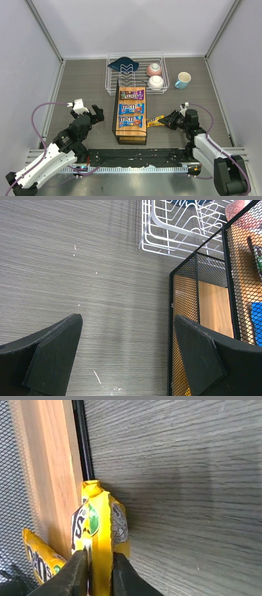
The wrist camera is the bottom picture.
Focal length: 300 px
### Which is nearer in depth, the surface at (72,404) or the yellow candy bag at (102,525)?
the yellow candy bag at (102,525)

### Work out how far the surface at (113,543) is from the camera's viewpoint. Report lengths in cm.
approximately 13.9 cm

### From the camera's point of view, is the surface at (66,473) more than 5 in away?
yes

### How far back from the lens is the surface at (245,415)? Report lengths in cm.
approximately 11.6 cm

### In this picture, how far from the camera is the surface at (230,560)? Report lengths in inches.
approximately 5.3 in

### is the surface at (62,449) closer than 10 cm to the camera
no

